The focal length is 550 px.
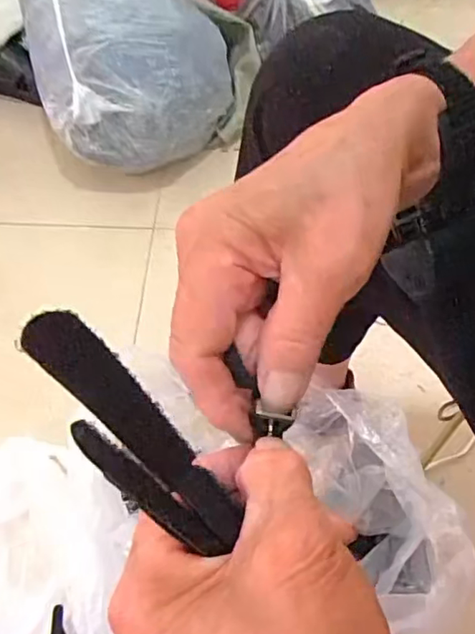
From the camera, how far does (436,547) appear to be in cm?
47.4

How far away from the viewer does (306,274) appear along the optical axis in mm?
187

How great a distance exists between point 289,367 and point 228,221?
5.3 cm

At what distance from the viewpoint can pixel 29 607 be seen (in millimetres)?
602

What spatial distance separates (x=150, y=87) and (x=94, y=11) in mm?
134

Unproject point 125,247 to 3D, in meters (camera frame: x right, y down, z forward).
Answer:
(-0.157, -0.095, 0.898)

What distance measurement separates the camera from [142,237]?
2.989ft

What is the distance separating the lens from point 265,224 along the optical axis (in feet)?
0.63

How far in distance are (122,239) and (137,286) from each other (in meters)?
0.09

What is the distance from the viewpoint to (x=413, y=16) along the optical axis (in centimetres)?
120.8

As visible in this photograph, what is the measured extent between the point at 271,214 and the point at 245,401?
0.07 m

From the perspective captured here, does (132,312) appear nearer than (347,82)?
No

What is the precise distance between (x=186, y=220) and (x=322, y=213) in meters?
0.05

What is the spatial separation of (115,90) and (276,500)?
0.79 meters

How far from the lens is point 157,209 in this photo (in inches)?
36.53

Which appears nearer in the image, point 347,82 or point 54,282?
point 347,82

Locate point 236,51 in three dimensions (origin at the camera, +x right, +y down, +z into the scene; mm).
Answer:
(13, -431, 1001)

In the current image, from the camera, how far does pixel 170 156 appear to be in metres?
0.94

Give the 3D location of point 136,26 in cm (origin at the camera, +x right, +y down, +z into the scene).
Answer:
(-13.1, -40.6, 89.4)

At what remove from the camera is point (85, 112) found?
0.87 meters
